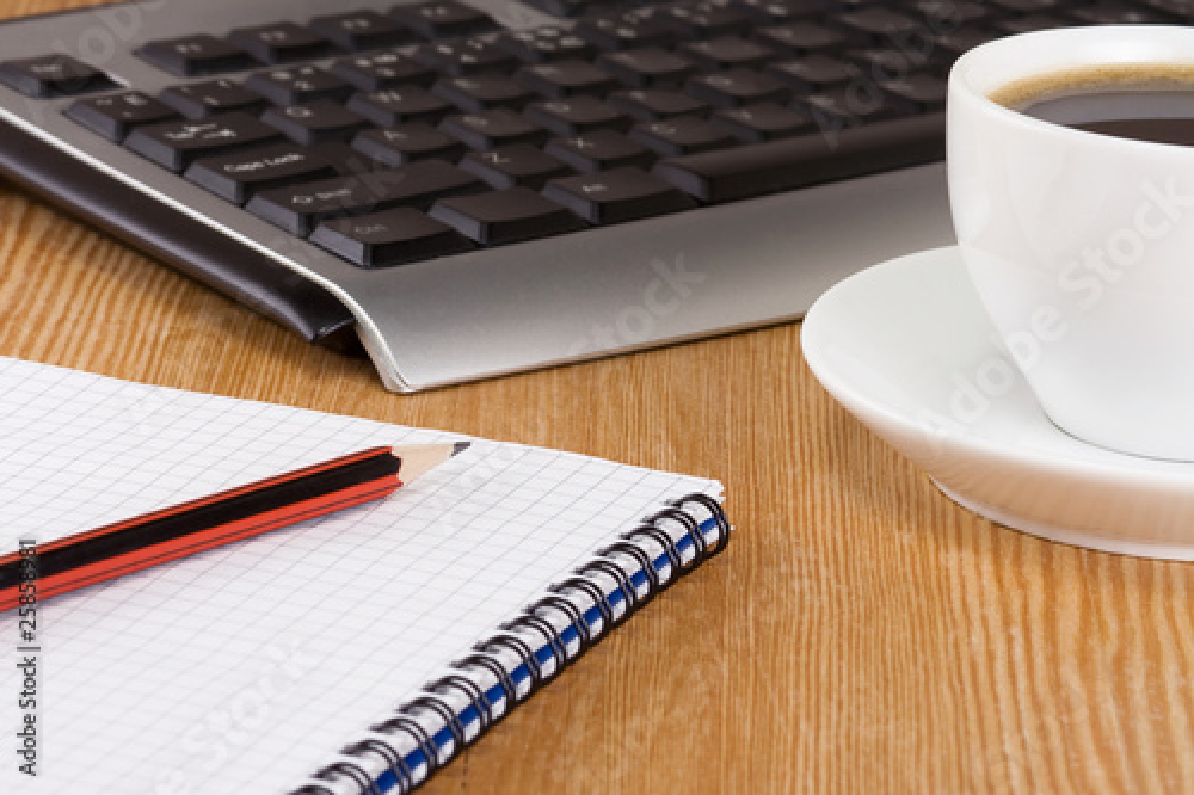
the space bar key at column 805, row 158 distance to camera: 0.553 meters
